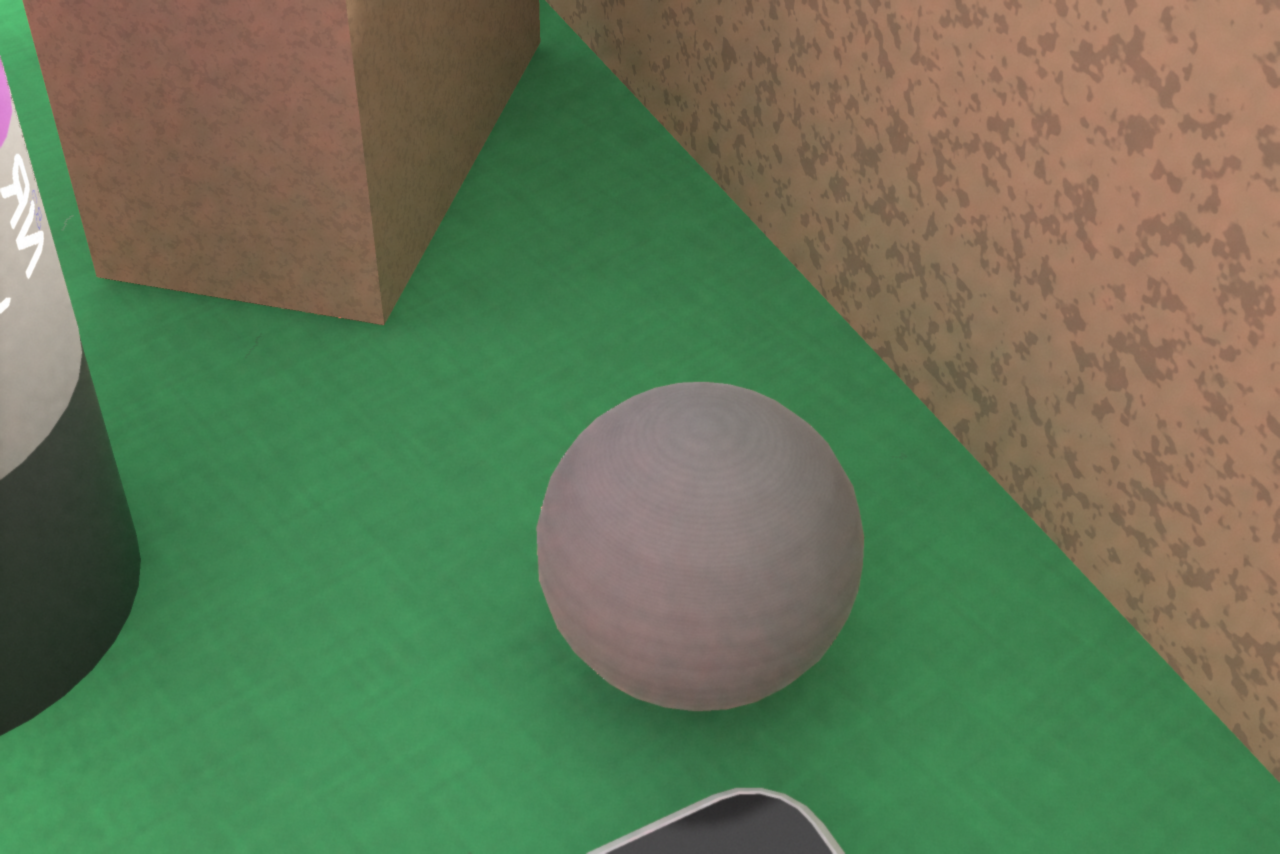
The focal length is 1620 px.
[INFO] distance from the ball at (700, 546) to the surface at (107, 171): 13 cm
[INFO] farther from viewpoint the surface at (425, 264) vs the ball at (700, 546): the surface at (425, 264)
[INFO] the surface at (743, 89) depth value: 29 cm
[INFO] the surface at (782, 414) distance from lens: 20 cm
